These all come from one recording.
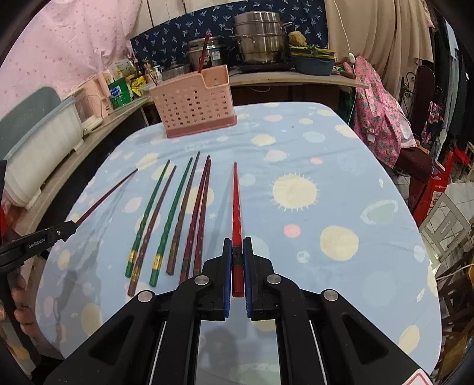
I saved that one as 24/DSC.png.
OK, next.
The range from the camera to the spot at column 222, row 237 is 21.4 centimetres.
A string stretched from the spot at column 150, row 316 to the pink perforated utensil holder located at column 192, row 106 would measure 42.2 centimetres.
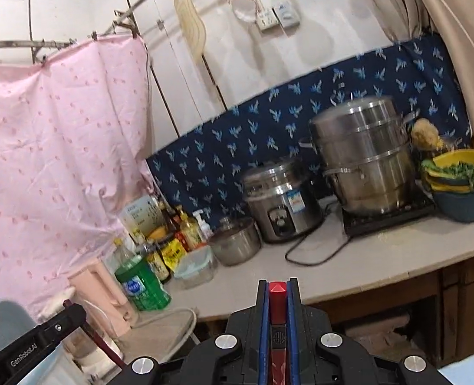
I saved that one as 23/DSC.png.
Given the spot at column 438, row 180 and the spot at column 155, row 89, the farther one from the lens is the spot at column 155, row 89.
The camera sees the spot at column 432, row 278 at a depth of 56.9 centimetres.
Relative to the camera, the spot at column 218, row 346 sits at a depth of 7.0 centimetres.
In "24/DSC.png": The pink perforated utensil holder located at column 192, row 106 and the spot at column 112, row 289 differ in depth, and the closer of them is the spot at column 112, row 289.
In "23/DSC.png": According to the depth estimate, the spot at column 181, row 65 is 122.8 centimetres from the camera.
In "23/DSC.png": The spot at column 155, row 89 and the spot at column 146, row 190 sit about 52.8 centimetres from each other.
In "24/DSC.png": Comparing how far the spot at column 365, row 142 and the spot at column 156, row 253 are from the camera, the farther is the spot at column 365, row 142.
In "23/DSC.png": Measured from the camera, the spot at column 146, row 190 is 132.9 centimetres away.
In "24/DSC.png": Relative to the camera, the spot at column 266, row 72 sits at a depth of 77.2 centimetres.
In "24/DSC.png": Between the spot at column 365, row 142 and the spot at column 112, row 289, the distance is 115.6 centimetres.
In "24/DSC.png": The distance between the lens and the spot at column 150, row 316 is 5.1 centimetres.
